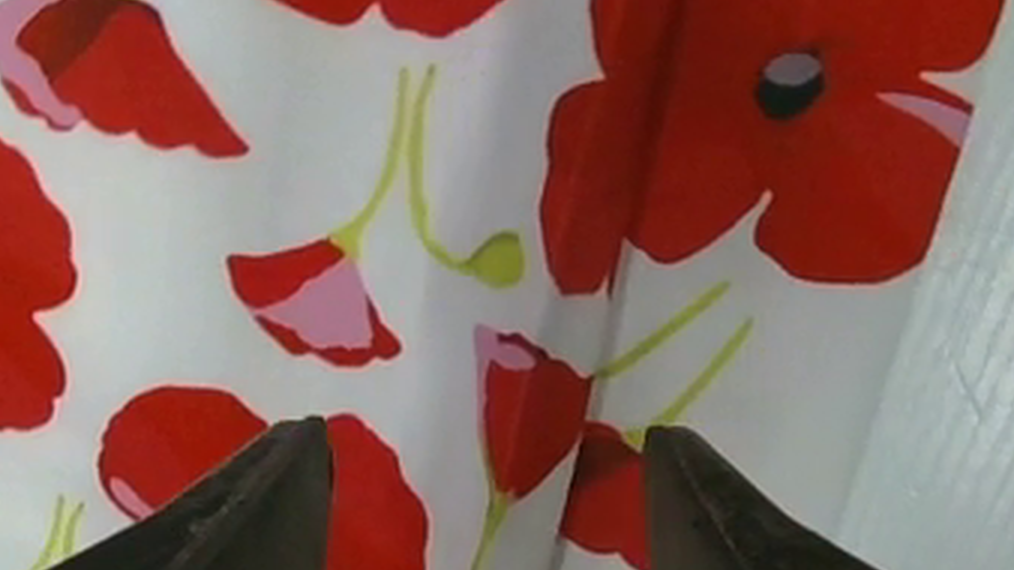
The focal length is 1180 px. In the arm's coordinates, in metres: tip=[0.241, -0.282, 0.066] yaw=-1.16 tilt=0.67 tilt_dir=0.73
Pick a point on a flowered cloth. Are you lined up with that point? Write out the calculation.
Flowered cloth: at (142, 22)
Spot straight below the gripper: (547, 361)
Error right in the picture ≈ -0.061 m
Error up in the picture ≈ 0.052 m
Picture right, in the arm's axes = (cos(yaw), sin(yaw)) = (cos(-1.16), sin(-1.16)) = (0.399, -0.917)
Picture up, in the arm's axes = (-sin(yaw), cos(yaw)) = (0.917, 0.399)
Move = error right × picture right + error up × picture up = -0.061 × (0.399, -0.917) + 0.052 × (0.917, 0.399) = (0.023, 0.077) m
Target = tip + move = (0.241, -0.282) + (0.023, 0.077) = (0.264, -0.205) m
Distance to move = √(0.023² + 0.077²) = 0.080 m
Lined up (within 0.02 m)? 0.080 ≥ 0.02, so no
